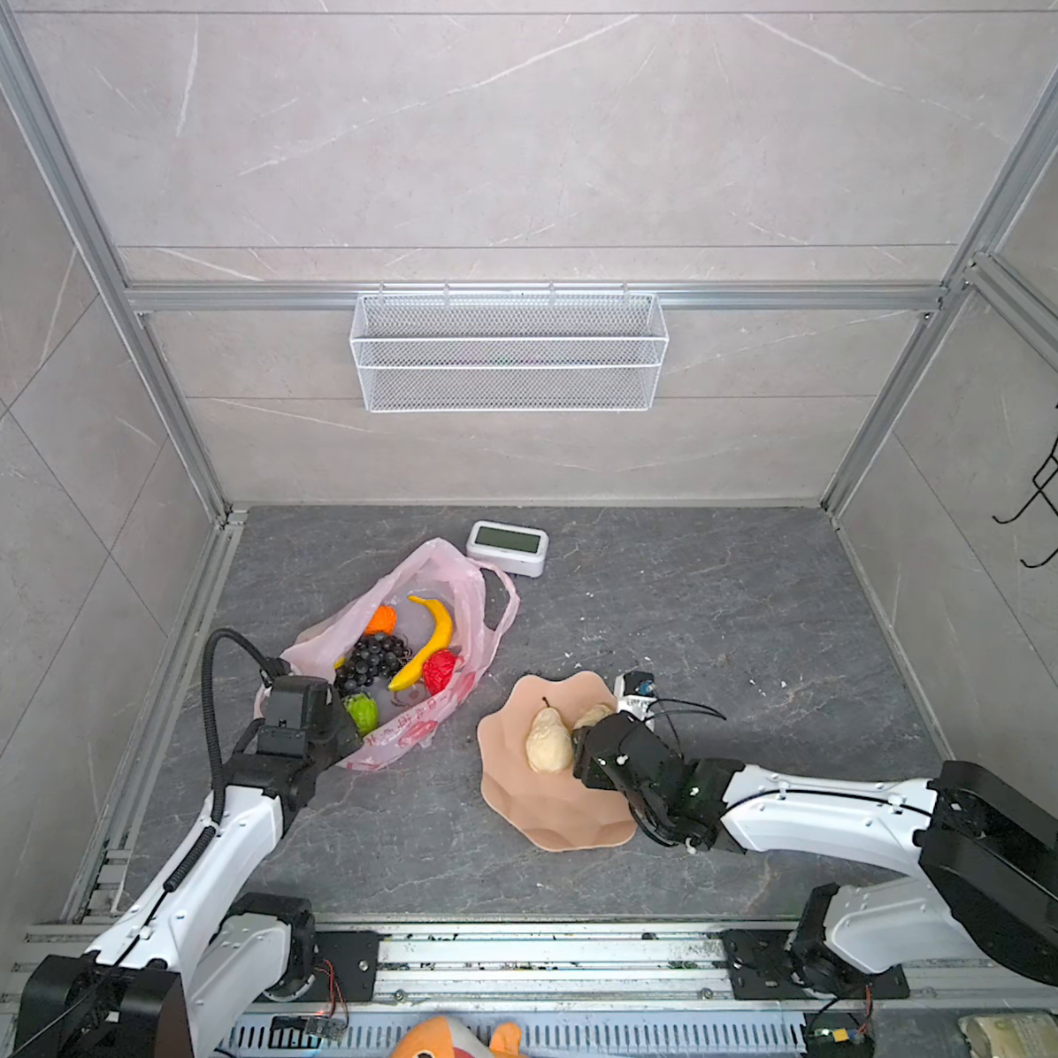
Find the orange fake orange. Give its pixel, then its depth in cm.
(384, 621), 100.6 cm
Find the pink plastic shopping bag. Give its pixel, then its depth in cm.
(478, 603), 94.8 cm
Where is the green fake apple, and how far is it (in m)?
(364, 710), 0.894 m
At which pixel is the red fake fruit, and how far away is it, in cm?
(436, 667), 93.3 cm
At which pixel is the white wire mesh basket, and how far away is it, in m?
(449, 359), 1.026 m
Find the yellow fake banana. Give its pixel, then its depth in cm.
(436, 644), 100.0 cm
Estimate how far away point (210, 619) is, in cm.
107.8
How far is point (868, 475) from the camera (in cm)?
119.0
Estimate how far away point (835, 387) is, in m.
1.079
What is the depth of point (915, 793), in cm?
48.6
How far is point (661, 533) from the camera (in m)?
1.196
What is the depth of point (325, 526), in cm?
120.0
